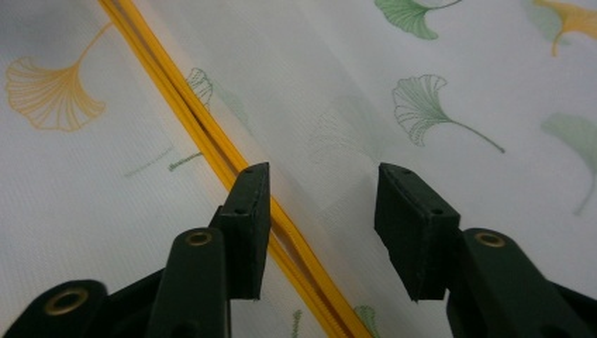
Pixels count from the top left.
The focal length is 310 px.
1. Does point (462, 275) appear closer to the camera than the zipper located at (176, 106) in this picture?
yes
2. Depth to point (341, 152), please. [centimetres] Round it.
~13 centimetres
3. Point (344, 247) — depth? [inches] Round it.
~4 inches
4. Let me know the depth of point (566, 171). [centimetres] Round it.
~14 centimetres
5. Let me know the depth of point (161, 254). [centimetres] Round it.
~10 centimetres
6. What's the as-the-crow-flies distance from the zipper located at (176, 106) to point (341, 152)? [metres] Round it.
~0.08 metres
